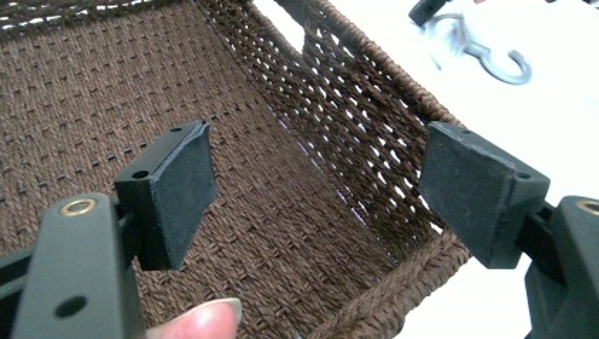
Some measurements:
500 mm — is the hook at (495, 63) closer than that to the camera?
Yes

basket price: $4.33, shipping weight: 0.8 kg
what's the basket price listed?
$4.33

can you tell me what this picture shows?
it's a close-up of a dark brown woven basket with a gripper's two dark jaws on either side of its wall, and a fingertip poking in at the bottom.

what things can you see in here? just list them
woven basket, gripper jaws, fingertip, shiny curved metal object, white surface

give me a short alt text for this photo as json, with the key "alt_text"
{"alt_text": "gripper jaws at the rim of a brown woven basket on a white surface"}

